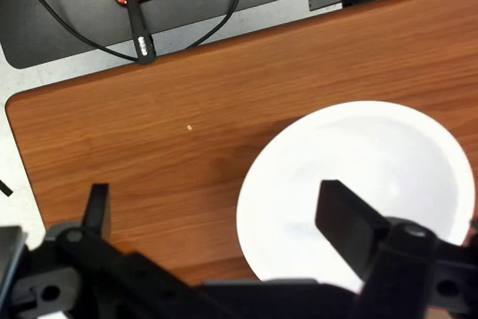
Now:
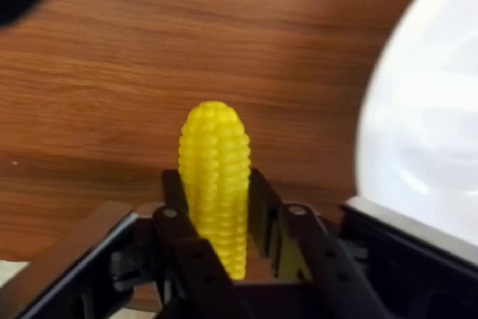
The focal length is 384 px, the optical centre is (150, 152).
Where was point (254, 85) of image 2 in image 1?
[203, 218]
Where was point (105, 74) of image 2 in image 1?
[127, 235]
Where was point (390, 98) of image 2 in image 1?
[253, 233]
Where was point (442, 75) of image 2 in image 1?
[297, 186]
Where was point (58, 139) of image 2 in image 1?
hidden
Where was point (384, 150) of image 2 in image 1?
[262, 252]
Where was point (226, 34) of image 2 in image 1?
[180, 200]
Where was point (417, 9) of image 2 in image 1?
[246, 199]
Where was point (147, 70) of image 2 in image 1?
[147, 228]
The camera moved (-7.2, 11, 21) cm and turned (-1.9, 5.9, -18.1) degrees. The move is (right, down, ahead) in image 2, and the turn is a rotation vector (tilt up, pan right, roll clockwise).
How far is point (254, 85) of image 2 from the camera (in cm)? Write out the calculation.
Same point in image 1: (203, 218)
Lens distortion: small
Without the rotation = (203, 218) rotated by (1.9, -5.9, 18.1) degrees = (143, 212)
Parallax in y = 212 - 85 = 127 px
Pixels from centre = 212 - 152 = 60 px
Depth = (focal length * move down - pixels from centre * move ahead) / parallax = (384 * 11 - 60 * 21) / 127 = (4224 - 1260) / 127 = 2964 / 127 = 23.3 cm
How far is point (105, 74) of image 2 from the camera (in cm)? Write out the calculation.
Same point in image 1: (127, 235)
Lens distortion: small
Without the rotation = (127, 235) rotated by (1.9, -5.9, 18.1) degrees = (65, 206)
Parallax in y = 206 - 74 = 132 px
Pixels from centre = 206 - 152 = 54 px
Depth = (focal length * move down - pixels from centre * move ahead) / parallax = (384 * 11 - 54 * 21) / 132 = (4224 - 1134) / 132 = 3090 / 132 = 23.4 cm
